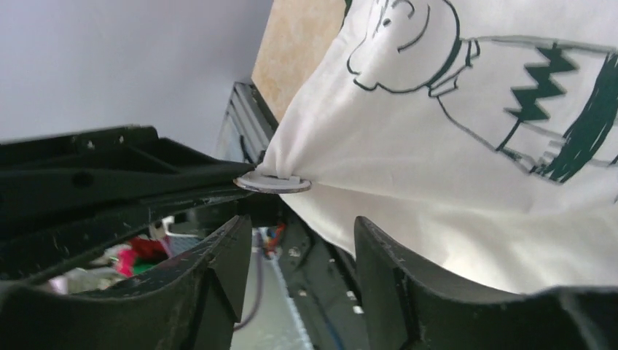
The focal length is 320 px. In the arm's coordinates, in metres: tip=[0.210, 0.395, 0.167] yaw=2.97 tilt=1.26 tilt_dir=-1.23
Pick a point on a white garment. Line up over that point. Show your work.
White garment: at (447, 133)
Going straight down, the gripper lands at: (468, 218)
Error right in the image ≈ -0.002 m
Error up in the image ≈ 0.062 m
Image right, in the arm's axes = (cos(yaw), sin(yaw)) = (cos(2.97), sin(2.97)) = (-0.985, 0.171)
Image up, in the arm's axes = (-sin(yaw), cos(yaw)) = (-0.171, -0.985)
Move = error right × image right + error up × image up = -0.002 × (-0.985, 0.171) + 0.062 × (-0.171, -0.985) = (-0.009, -0.061) m
Target = tip + move = (0.210, 0.395) + (-0.009, -0.061) = (0.201, 0.334) m
Length of the move = √((-0.009)² + (-0.061)²) = 0.062 m
Lined up before moving (within 0.02 m)? 0.062 ≥ 0.02, so no
